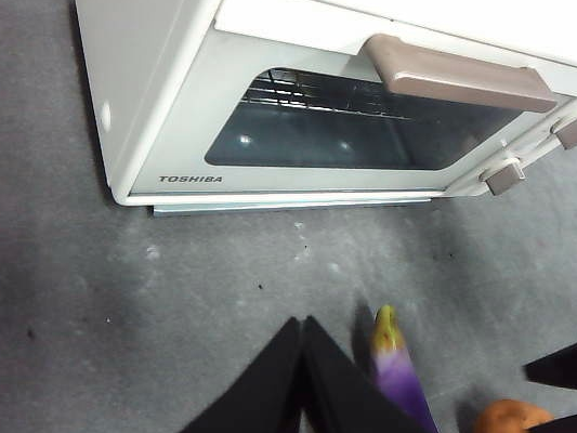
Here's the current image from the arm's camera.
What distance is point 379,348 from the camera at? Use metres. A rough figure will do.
The camera is separated from point 379,348 by 0.35 meters.
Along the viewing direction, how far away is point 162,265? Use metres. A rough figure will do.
From where the picture was taken, point 162,265 is about 0.33 meters away.
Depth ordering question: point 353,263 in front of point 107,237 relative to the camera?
no
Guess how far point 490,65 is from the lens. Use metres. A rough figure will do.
In camera coordinates, point 490,65 has a depth of 0.26 meters.
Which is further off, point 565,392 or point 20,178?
Of point 565,392 and point 20,178, the one farther from the camera is point 565,392.
